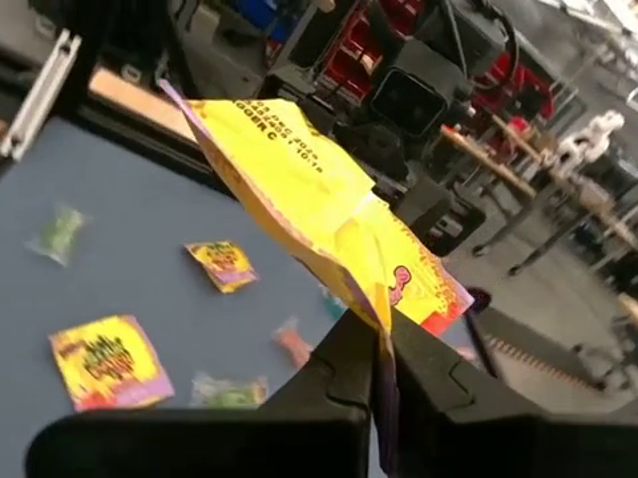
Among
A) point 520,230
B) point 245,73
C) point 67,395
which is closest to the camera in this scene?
point 67,395

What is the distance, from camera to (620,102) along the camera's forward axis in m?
4.393

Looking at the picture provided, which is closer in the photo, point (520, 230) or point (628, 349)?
point (628, 349)

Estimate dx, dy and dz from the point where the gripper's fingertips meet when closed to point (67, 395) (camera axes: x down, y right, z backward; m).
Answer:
(0.097, -0.201, -0.214)

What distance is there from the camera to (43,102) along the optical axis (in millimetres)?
476

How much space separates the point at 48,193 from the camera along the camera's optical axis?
1.465 feet

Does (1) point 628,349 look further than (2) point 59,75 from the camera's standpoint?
Yes

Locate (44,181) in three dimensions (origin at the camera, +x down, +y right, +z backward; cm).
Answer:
(-6.0, -28.5, -45.6)

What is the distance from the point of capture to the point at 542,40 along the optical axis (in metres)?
4.593

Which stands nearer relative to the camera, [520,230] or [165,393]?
[165,393]

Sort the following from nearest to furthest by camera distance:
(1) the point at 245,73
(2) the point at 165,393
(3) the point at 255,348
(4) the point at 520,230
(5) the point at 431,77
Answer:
(5) the point at 431,77 < (2) the point at 165,393 < (3) the point at 255,348 < (1) the point at 245,73 < (4) the point at 520,230

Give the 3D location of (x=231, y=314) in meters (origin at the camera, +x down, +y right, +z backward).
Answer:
(0.082, -0.095, -0.475)

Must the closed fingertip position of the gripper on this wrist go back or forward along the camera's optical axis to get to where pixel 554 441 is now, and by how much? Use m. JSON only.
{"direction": "back", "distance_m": 0.074}

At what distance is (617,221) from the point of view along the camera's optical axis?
456.4 cm

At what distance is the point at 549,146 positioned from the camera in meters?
3.711

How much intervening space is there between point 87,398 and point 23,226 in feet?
0.595

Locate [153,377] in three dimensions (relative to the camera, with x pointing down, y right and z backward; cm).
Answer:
(11.8, -14.0, -36.8)

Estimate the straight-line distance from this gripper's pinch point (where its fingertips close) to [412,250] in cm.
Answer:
2.5

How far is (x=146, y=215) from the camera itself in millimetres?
508

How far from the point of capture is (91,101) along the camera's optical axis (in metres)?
0.573

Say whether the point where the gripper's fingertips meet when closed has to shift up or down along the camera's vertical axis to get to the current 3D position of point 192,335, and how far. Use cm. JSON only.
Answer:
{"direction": "down", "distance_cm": 7.5}

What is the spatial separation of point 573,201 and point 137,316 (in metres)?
4.259

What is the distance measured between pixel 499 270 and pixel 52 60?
13.148 feet

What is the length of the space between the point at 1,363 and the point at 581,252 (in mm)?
5487

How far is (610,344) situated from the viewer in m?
3.751

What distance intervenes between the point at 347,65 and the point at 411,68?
13.552 ft

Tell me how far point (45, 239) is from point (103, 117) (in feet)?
0.768
